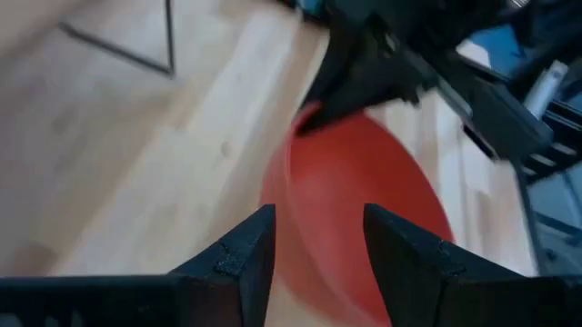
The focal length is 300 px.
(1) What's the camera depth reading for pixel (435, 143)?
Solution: The depth of pixel (435, 143) is 461 mm.
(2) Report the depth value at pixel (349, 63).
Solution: Pixel (349, 63) has a depth from the camera of 183 mm.
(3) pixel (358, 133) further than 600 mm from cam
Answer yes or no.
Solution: no
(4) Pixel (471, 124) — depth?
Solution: Along the camera's viewing axis, pixel (471, 124) is 145 mm out.
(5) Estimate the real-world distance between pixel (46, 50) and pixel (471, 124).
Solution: The estimated distance from pixel (471, 124) to pixel (46, 50) is 429 mm.
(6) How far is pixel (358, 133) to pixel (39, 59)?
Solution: Pixel (39, 59) lies at a distance from pixel (358, 133) of about 358 mm.
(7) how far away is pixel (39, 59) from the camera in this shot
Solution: Along the camera's viewing axis, pixel (39, 59) is 324 mm out.
